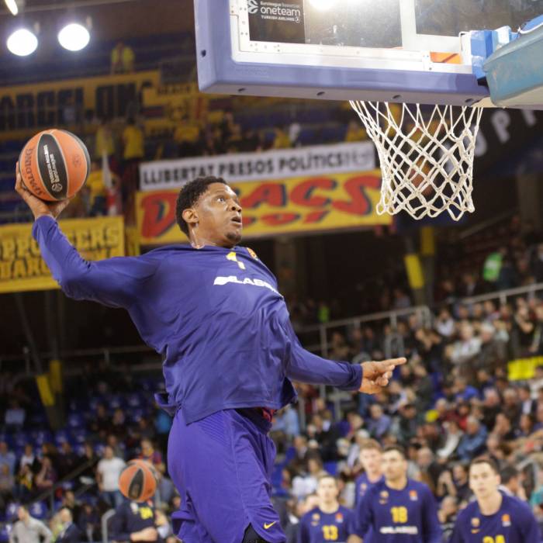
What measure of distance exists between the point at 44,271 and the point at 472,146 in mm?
11740

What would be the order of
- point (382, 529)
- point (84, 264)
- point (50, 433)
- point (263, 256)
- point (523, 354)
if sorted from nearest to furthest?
point (84, 264) → point (382, 529) → point (523, 354) → point (50, 433) → point (263, 256)

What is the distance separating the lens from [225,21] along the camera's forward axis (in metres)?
3.99

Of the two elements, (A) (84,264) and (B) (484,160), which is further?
(B) (484,160)

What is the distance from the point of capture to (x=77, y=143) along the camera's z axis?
165 inches

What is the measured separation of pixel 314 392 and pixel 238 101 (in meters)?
5.51

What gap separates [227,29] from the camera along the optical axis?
3992mm

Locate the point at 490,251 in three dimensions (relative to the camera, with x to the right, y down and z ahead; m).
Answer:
(4.85, -0.44, 21.91)

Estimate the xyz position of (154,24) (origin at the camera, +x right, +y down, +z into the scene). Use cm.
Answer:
(-220, -465, 1866)

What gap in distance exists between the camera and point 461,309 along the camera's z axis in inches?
633

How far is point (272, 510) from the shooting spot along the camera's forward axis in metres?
3.41

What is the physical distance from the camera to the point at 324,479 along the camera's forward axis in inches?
350

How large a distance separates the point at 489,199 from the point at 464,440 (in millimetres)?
11583

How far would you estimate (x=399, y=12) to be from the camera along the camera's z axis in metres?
4.45

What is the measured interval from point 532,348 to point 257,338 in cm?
1168

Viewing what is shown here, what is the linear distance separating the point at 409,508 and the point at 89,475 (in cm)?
1107

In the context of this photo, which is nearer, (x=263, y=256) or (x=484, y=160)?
(x=484, y=160)

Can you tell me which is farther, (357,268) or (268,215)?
(357,268)

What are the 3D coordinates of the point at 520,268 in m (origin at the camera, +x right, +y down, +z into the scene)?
(4.25, -0.05, 16.89)

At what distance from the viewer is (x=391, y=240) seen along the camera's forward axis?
25.1 meters

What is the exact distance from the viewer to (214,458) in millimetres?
3430

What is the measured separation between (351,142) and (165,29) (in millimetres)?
5466

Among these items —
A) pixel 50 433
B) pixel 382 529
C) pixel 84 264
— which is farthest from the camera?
pixel 50 433
